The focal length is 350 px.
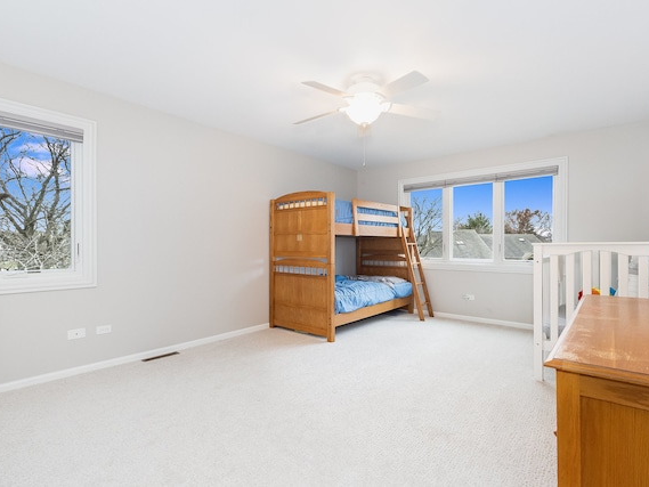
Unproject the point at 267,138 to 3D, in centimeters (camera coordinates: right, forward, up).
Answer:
(-70, 433, 130)

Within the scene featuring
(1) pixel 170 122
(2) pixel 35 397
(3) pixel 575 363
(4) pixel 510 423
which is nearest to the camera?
(3) pixel 575 363

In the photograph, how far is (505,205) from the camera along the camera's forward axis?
15.1 ft

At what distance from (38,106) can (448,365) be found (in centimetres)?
400

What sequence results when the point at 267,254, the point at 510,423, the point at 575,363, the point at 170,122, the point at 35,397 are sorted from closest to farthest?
the point at 575,363 < the point at 510,423 < the point at 35,397 < the point at 170,122 < the point at 267,254

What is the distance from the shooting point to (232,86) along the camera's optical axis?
2.92m

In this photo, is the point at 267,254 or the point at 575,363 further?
the point at 267,254

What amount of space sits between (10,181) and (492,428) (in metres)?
3.85

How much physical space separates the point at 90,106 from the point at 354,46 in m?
2.33

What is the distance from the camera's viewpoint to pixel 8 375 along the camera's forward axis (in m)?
2.65

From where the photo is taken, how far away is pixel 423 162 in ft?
17.2

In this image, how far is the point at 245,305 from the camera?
426cm

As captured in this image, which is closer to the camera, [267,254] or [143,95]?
[143,95]

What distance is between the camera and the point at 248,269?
169 inches

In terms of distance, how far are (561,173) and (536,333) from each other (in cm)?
228

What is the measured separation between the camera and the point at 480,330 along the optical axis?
14.1 ft

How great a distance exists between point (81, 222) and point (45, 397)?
1.36 m

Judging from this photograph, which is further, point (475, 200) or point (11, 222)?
point (475, 200)

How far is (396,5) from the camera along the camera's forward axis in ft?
6.26

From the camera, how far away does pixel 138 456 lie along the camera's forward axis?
5.87ft

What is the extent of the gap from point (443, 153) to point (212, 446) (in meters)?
4.46

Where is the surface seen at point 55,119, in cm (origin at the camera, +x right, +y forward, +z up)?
(-217, 286, 100)

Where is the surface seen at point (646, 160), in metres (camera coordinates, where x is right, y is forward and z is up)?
(3.42, 3.62, 0.88)
